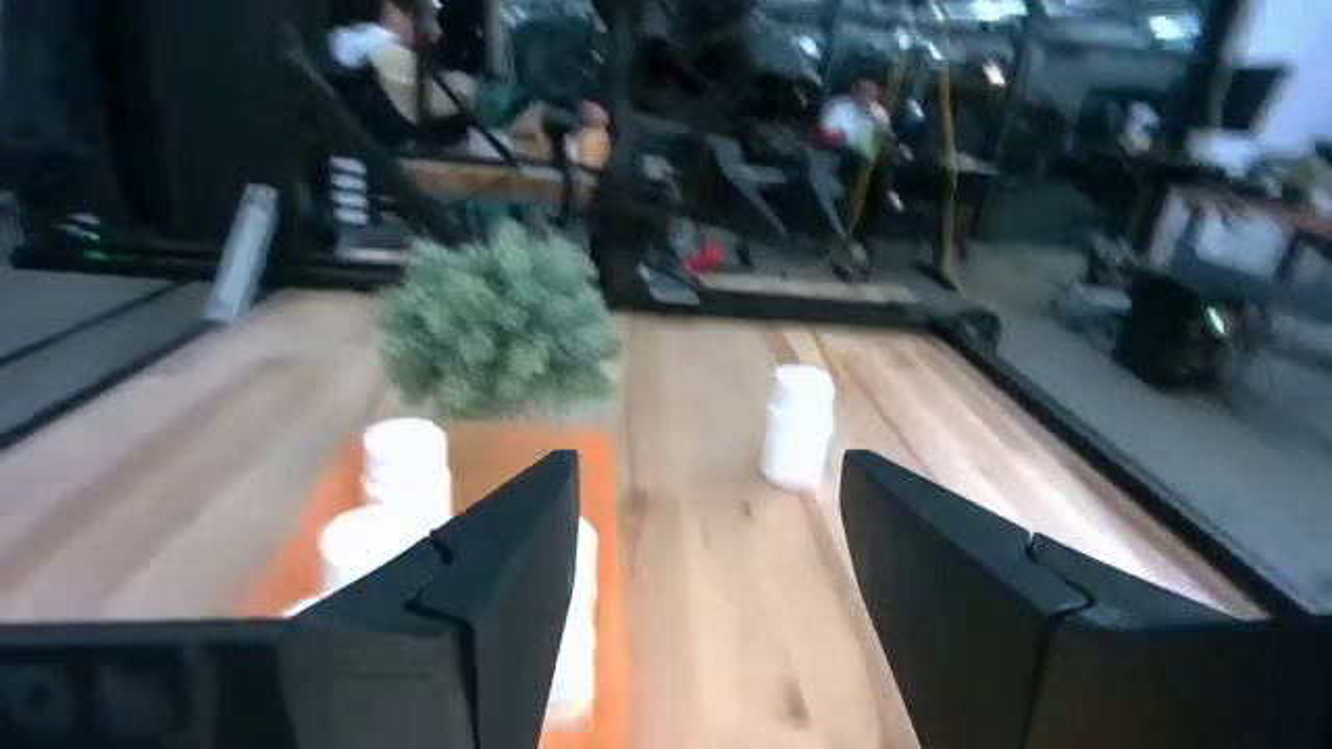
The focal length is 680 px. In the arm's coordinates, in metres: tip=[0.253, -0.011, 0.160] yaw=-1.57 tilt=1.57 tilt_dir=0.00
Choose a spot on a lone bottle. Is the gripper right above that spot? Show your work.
Lone bottle: at (798, 425)
Spot straight below the gripper: below the image
Error right in the image ≈ 0.083 m
Error up in the image ≈ 0.297 m
Image right, in the arm's axes = (cos(yaw), sin(yaw)) = (cos(-1.57), sin(-1.57)) = (0.001, -1.000)
Image up, in the arm's axes = (-sin(yaw), cos(yaw)) = (1.000, 0.001)
Move = error right * image right + error up * image up = 0.083 * (0.001, -1.000) + 0.297 * (1.000, 0.001) = (0.297, -0.083) m
Goal = tip + move = (0.253, -0.011) + (0.297, -0.083) = (0.550, -0.094) m
Distance to move = sqrt(0.297^2 + (-0.083)^2) = 0.308 m
Lined up (within 0.02 m)? 0.308 >= 0.02, so no
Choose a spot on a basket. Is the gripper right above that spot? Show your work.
Basket: at (594, 489)
Spot straight below the gripper: below the image
Error right in the image ≈ -0.037 m
Error up in the image ≈ 0.191 m
Image right, in the arm's axes = (cos(yaw), sin(yaw)) = (cos(-1.57), sin(-1.57)) = (0.001, -1.000)
Image up, in the arm's axes = (-sin(yaw), cos(yaw)) = (1.000, 0.001)
Move = error right * image right + error up * image up = -0.037 * (0.001, -1.000) + 0.191 * (1.000, 0.001) = (0.191, 0.037) m
Goal = tip + move = (0.253, -0.011) + (0.191, 0.037) = (0.444, 0.026) m
Distance to move = sqrt(0.191^2 + 0.037^2) = 0.195 m
Lined up (within 0.02 m)? 0.195 >= 0.02, so no
